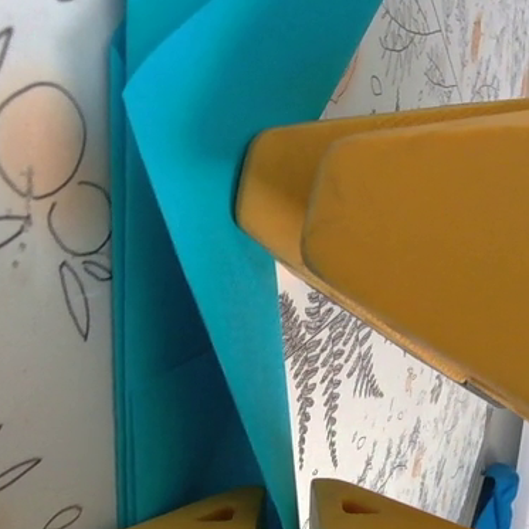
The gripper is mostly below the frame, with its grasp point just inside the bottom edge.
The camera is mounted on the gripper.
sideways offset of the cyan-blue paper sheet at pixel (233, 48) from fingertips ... left by 8 millimeters
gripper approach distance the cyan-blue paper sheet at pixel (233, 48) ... 15 millimeters
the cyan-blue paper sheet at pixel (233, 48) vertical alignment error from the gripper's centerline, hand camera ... up by 70 millimeters
